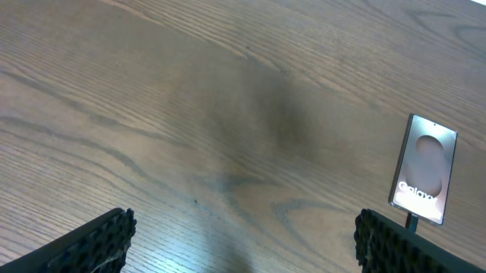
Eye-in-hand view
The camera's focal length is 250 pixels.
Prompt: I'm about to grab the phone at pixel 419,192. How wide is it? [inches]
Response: 3.4 inches

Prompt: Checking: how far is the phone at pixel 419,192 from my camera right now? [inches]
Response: 14.6 inches

